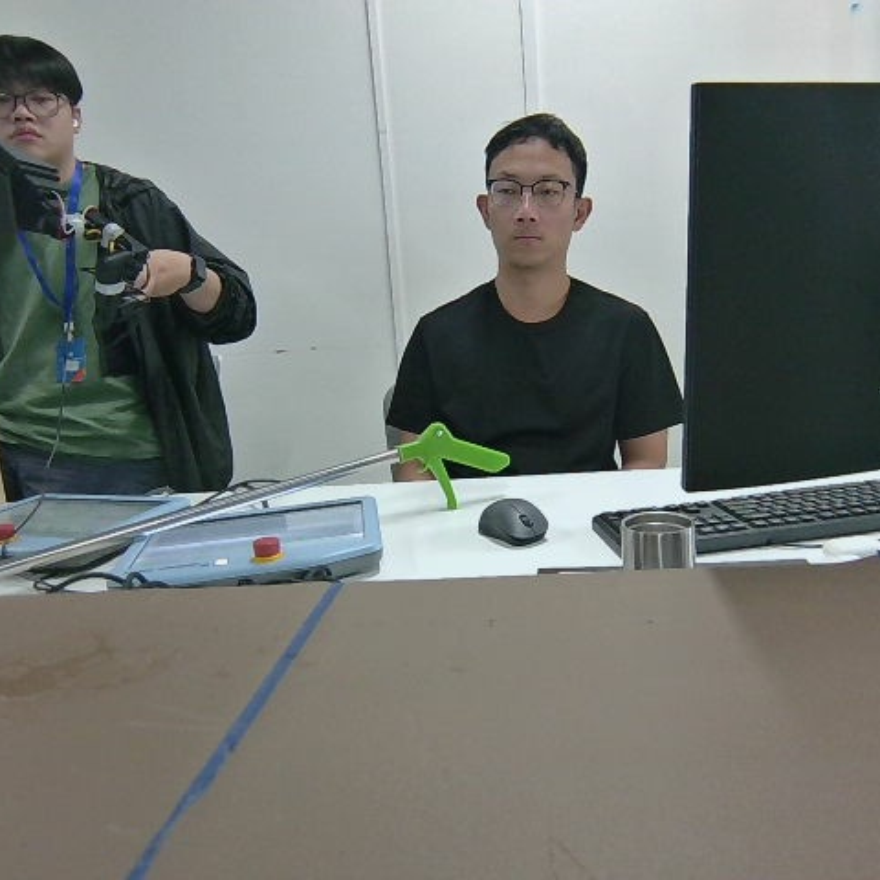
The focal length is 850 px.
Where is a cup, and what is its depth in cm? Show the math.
Position in the image: (655, 536)
Endpoints: (622, 539), (693, 539)
Span in the image = 693 - 622 = 71 px
Real span ≈ 5.4 cm
Depth = focal length · real span / span in the image = 850 · 5.4 / 71 = 64.6 cm
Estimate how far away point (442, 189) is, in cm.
243.6
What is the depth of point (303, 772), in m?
0.398
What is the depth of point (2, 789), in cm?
40.1
